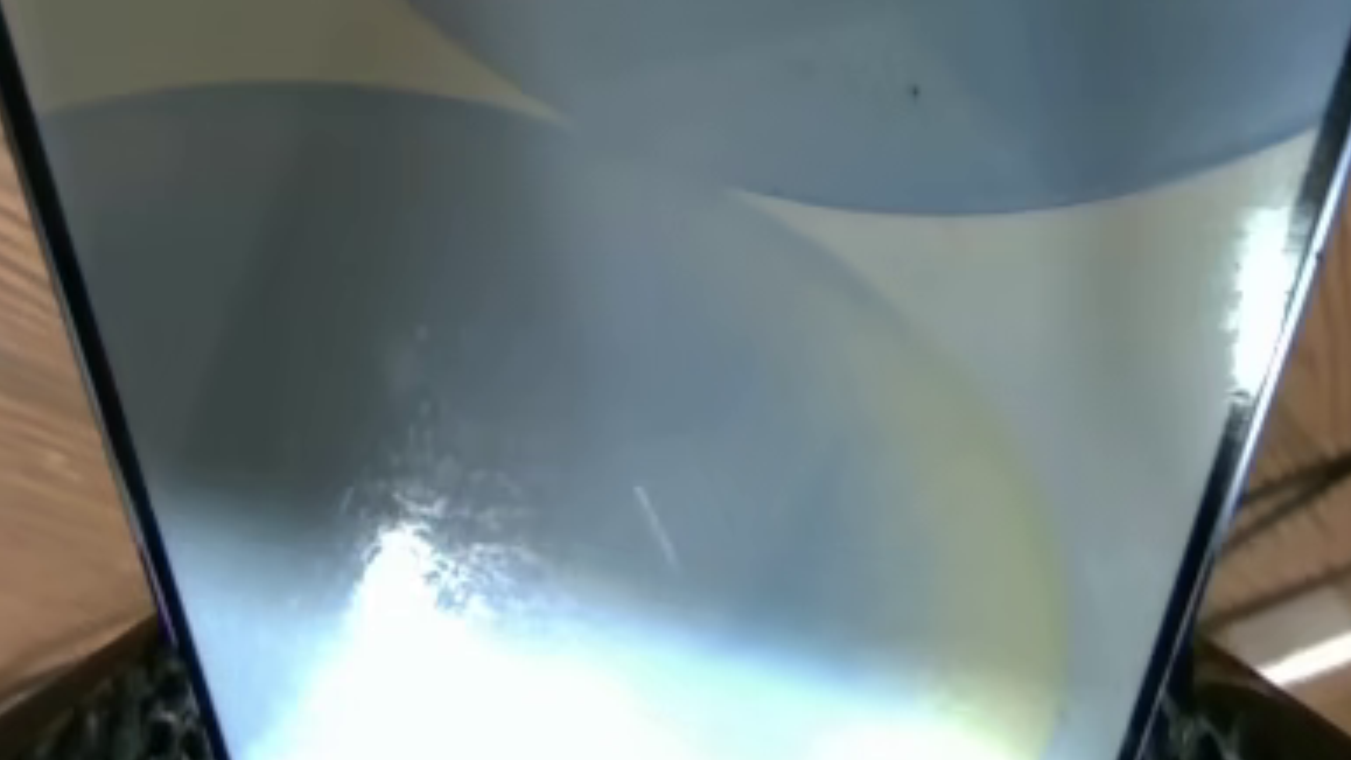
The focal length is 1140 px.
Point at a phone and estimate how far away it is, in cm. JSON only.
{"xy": [684, 148], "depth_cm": 6.5}
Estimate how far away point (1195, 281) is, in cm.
6.7
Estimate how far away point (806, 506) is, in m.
0.08
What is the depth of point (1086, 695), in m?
0.08
